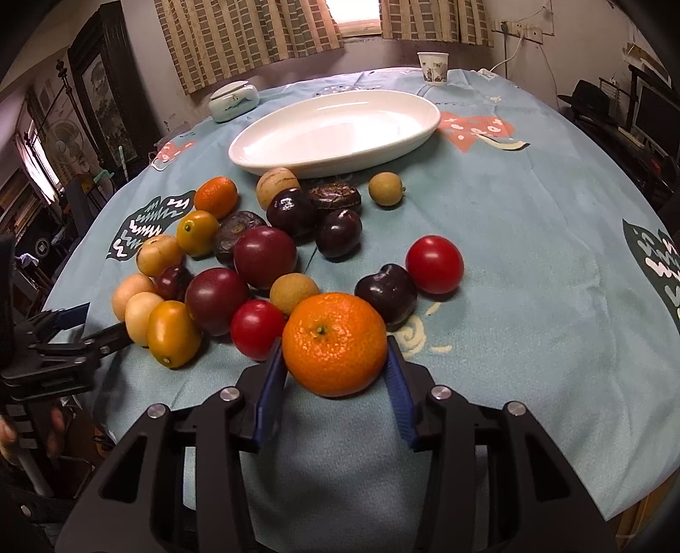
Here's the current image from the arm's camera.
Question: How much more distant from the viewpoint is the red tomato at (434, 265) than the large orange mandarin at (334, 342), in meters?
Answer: 0.028

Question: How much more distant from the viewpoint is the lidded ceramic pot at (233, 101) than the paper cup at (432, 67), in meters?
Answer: 0.090

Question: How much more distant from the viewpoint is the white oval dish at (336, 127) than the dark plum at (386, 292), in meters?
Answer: 0.186

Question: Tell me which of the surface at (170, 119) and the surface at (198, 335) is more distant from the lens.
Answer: surface at (170, 119)

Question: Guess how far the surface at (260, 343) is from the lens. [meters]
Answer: 0.119

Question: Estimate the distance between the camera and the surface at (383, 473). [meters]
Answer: 0.086

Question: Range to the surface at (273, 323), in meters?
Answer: 0.122

